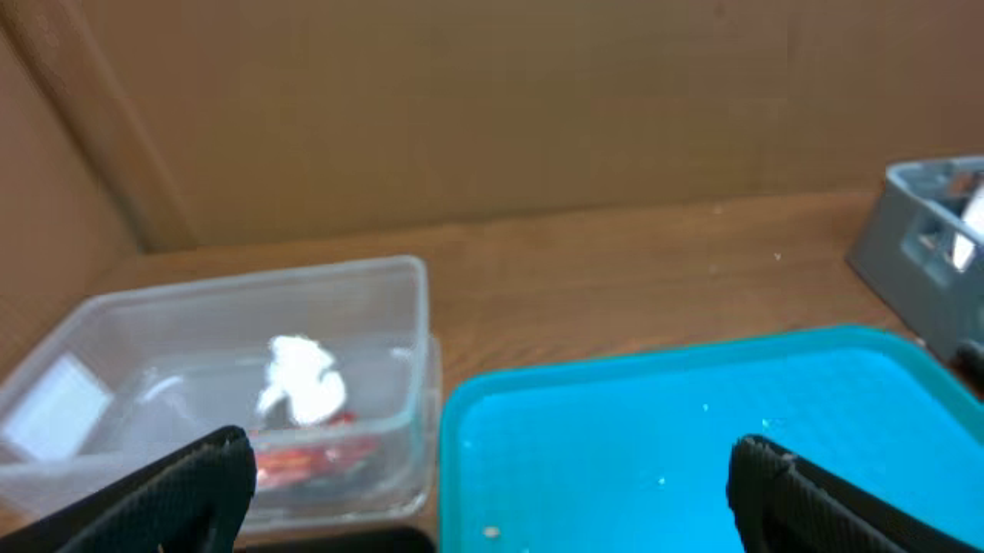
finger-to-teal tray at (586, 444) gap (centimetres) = 32.7
